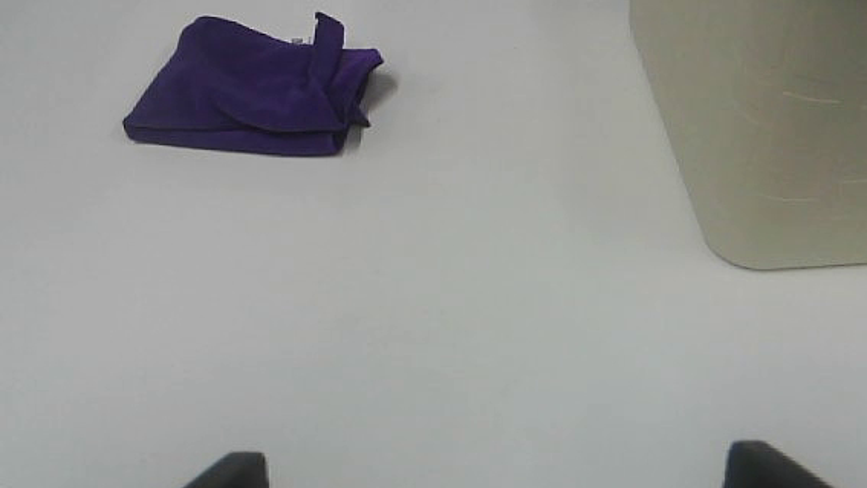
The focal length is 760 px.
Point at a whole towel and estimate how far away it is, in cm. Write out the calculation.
Position in the image: (239, 89)
Edge pixels: (158, 73), (364, 88)
Span in the image = √((364 − 158)² + (88 − 73)²) = 207 px
Physical span ≈ 15.4 cm
Depth = focal length × physical span / span in the image = 760 × 15.4 / 207 = 56.5 cm
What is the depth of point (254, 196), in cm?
50.5
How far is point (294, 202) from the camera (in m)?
0.502
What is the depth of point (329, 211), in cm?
49.7
